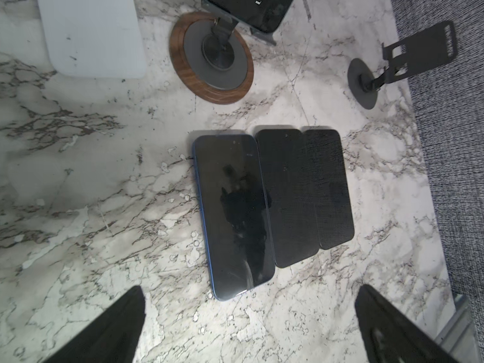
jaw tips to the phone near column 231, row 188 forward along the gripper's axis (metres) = 0.127
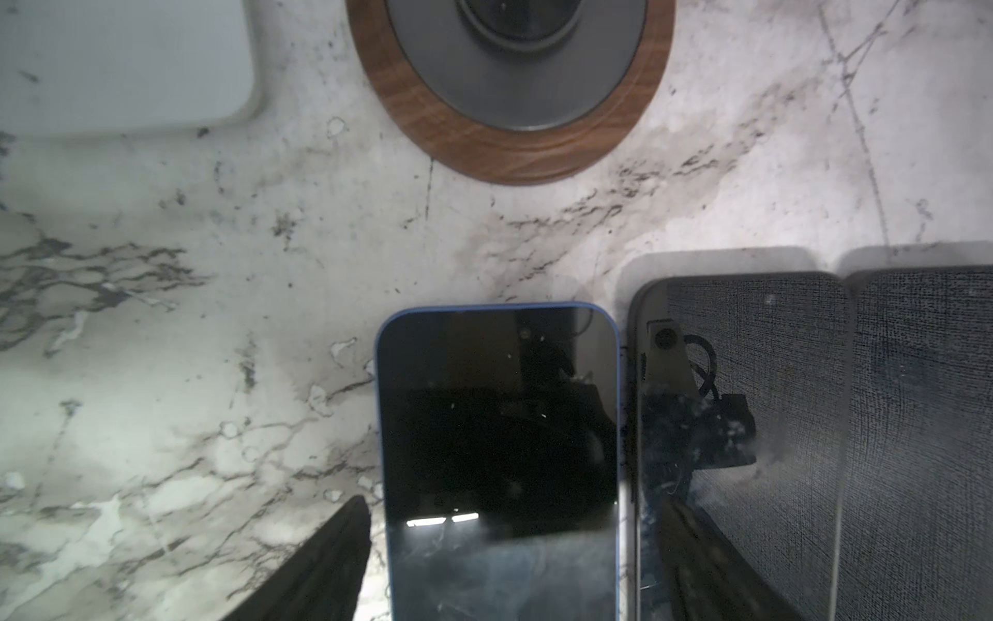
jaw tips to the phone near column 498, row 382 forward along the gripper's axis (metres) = 0.022
